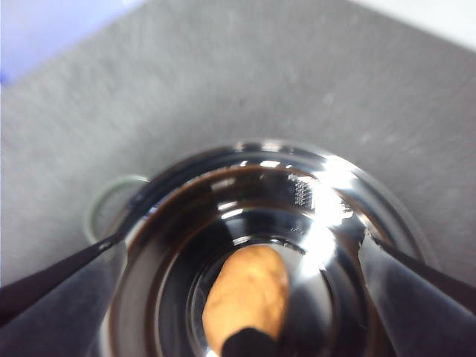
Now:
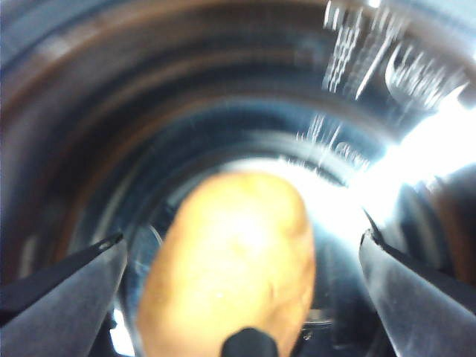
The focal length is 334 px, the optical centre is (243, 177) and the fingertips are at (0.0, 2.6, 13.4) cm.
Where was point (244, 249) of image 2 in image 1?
[251, 278]
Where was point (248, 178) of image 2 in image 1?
[256, 248]
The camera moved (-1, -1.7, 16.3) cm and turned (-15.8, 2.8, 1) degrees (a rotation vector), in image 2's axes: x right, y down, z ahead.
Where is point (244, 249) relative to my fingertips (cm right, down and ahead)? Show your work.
In image 1: (251, 278)
Lens distortion: small
Without the rotation = (251, 278) rotated by (15.8, -2.8, -1) degrees = (235, 183)
Shift in y = 183 − 249 = -66 px
Pixels from centre = 183 − 177 = 6 px
Depth = (focal length × move down − pixels from centre × move ahead) / shift = (334 × (-1.7) − 6 × 16.3) / (-66) = (-567.8 − 97.8) / (-66) = -665.6 / (-66) = 10.1 cm
Right of the camera = (x − centre x) × depth / focal length = (244 − 243) × 10.1 / 334 = 0.0 cm
Down from the camera = (y − centre y) × depth / focal length = (249 − 177) × 10.1 / 334 = 2.2 cm
Offset = (right, down, depth) − fingertips = (0.0, 2.2, 10.1) − (0.0, 2.6, 13.4) = (0.0, -0.4, -3.3) cm
Between the fingers? maybe
